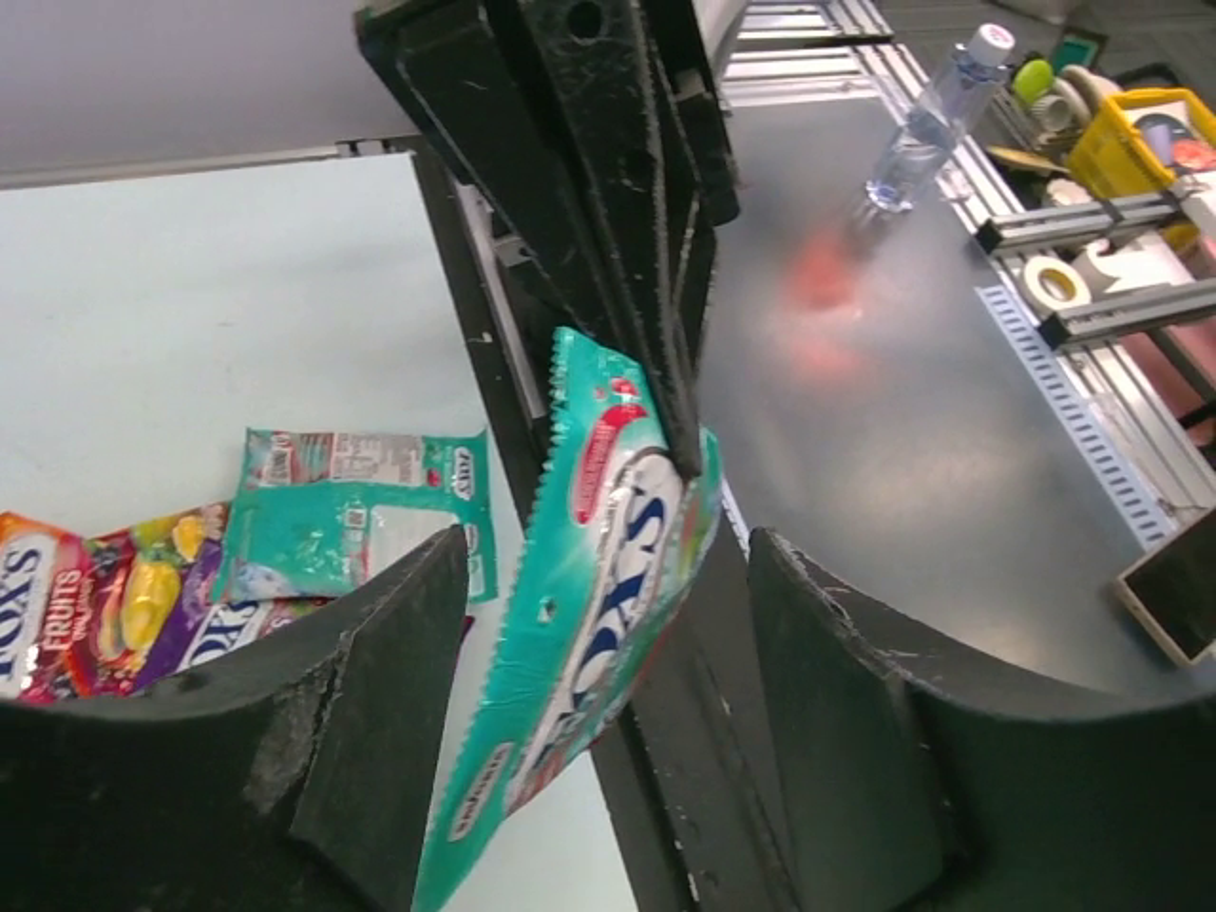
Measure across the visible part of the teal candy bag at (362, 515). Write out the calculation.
True size ≈ 16.4 cm
Edges: (230, 515), (489, 515)
Apparent size = 489 − 230 = 259 px
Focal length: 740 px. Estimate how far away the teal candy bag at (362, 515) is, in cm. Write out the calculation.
Distance = focal length × true size / apparent size = 740 × 16.4 / 259 = 46.9 cm
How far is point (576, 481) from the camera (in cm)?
16.8
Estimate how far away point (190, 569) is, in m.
0.45
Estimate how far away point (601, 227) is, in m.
0.18
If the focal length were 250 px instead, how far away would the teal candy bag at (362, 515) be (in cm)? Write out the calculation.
Distance = focal length × true size / apparent size = 250 × 16.4 / 259 = 15.8 cm
